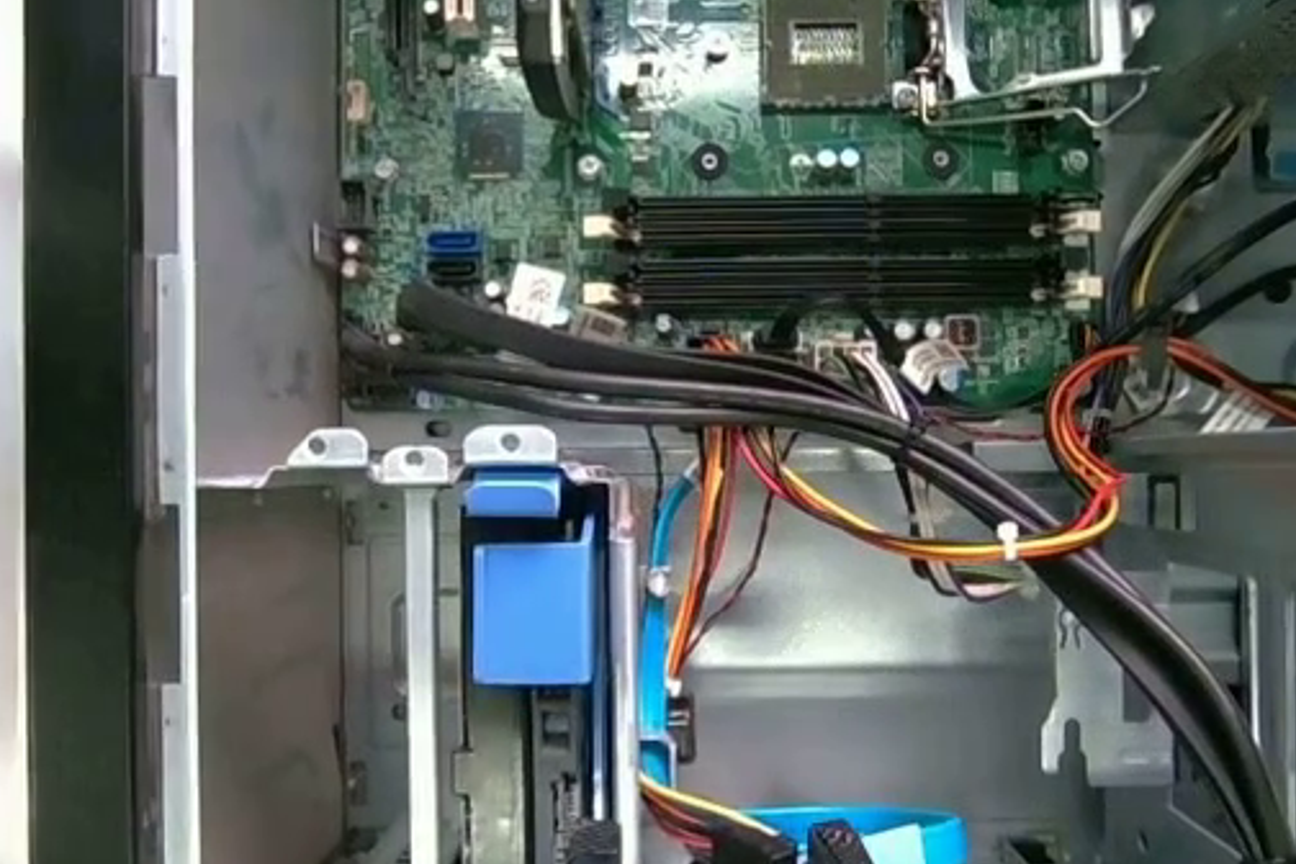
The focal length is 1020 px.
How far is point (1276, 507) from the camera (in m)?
0.233
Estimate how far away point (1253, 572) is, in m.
0.242
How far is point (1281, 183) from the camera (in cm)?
33.5
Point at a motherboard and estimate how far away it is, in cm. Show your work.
Position in the image: (639, 50)
Edges: (343, 118), (1083, 118)
Span in the image = 1083 - 343 = 740 px
Actual span ≈ 24.0 cm
Depth = focal length · actual span / span in the image = 1020 · 24.0 / 740 = 33.1 cm
